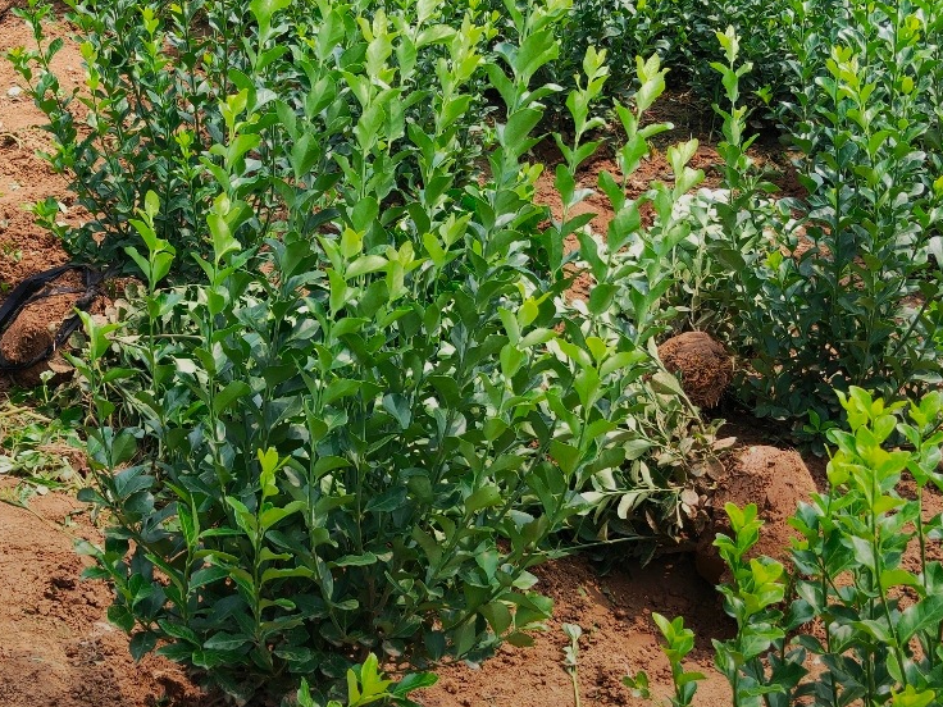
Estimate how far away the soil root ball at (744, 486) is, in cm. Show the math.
Edge pixels: (772, 446), (713, 584)
Actual size: about 35.3 cm
Size in pixels = sqrt((772 - 713)^2 + (584 - 446)^2) = 150 px
Focal length: about 1270 px
Distance from the camera = focal length * actual size / size in pixels = 1270 * 35.3 / 150 = 298.9 cm
